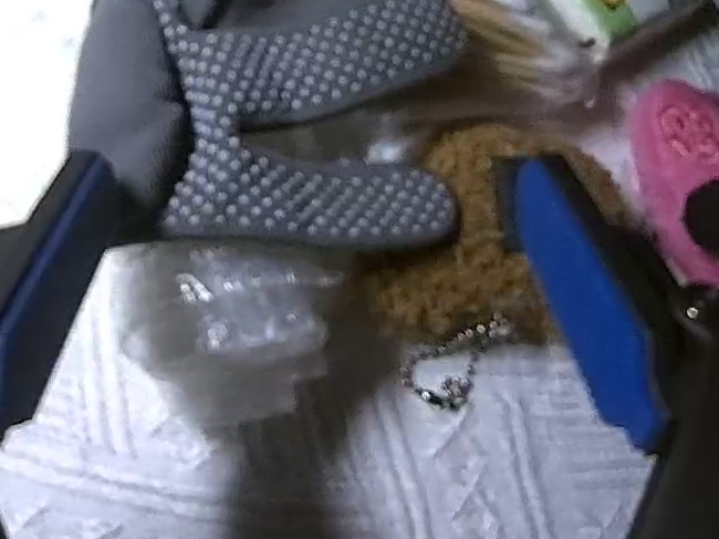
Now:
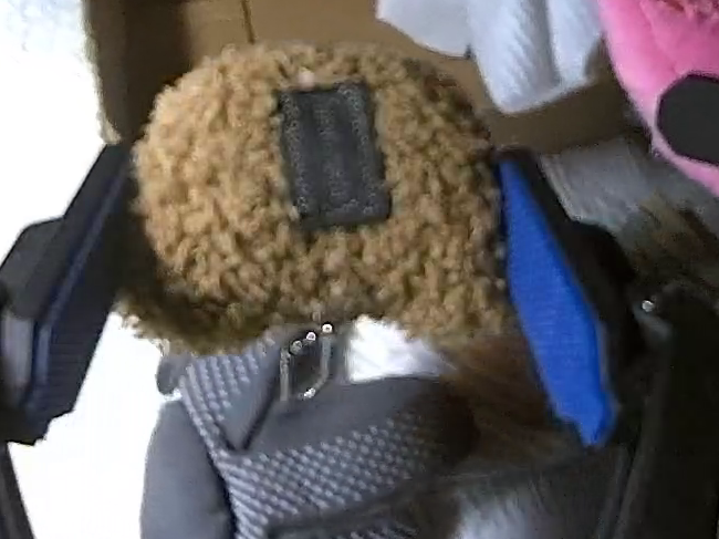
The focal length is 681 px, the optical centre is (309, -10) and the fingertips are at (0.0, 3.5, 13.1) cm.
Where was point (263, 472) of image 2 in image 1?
[230, 54]
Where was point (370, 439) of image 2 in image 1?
[350, 28]
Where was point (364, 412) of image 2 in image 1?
[343, 5]
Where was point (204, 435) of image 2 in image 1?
[159, 9]
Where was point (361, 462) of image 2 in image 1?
[341, 54]
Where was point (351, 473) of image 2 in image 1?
[329, 67]
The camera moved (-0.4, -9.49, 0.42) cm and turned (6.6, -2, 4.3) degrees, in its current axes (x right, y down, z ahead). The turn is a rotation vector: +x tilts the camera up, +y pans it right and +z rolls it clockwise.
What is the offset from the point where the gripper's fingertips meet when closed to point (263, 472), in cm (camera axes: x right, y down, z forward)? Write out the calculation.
Same point in image 1: (230, 54)
Lens distortion: too large to triangulate
Depth ≈ 14.3 cm
Right of the camera ≈ -1.2 cm
Down from the camera ≈ 12.4 cm
Offset = (right, down, depth) − fingertips = (-1.2, 12.4, 14.3) − (0.0, 3.5, 13.1) = (-1.2, 8.9, 1.2) cm
If I closed now, would that point be between the fingertips? no
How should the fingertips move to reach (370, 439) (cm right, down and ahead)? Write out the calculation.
Same point in image 1: (350, 28)
Lens distortion: too large to triangulate
Depth ≈ 15.3 cm
Right of the camera ≈ 1.6 cm
Down from the camera ≈ 12.1 cm
Offset = (right, down, depth) − fingertips = (1.6, 12.1, 15.3) − (0.0, 3.5, 13.1) = (1.6, 8.6, 2.2) cm
If I closed now, would that point be between the fingertips? no
